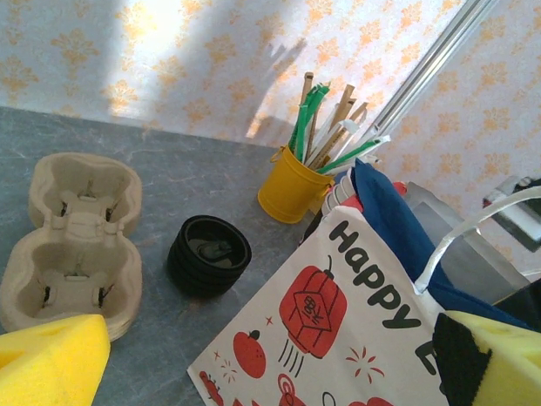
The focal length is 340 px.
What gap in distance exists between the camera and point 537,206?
197mm

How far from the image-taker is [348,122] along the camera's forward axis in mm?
479

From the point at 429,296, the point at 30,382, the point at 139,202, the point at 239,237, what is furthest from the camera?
the point at 239,237

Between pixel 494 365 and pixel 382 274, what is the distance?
4.61 inches

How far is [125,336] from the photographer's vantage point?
34.0 centimetres

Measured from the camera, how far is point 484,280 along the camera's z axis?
0.262 metres

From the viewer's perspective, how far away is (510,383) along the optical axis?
6.6 cm

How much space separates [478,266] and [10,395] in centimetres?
29.1

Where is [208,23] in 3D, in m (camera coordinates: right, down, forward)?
(-0.099, -0.286, 0.543)

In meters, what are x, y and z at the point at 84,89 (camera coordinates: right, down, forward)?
(-0.295, -0.180, 0.533)

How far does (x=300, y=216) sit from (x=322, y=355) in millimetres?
392

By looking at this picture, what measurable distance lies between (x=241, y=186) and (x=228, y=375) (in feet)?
1.198

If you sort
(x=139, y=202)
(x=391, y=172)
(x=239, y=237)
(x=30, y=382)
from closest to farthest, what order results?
(x=30, y=382) < (x=139, y=202) < (x=239, y=237) < (x=391, y=172)

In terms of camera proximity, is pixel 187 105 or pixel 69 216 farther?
pixel 187 105

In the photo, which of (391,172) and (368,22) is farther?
(391,172)

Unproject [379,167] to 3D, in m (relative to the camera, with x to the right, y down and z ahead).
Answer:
(0.291, -0.094, 0.920)

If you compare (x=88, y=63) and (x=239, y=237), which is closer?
(x=239, y=237)

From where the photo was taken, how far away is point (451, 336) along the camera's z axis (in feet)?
0.280

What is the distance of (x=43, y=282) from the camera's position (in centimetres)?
30.8

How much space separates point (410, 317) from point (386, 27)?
679 mm

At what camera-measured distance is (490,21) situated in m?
0.713

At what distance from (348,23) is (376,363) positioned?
634 mm

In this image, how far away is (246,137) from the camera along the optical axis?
0.752 metres
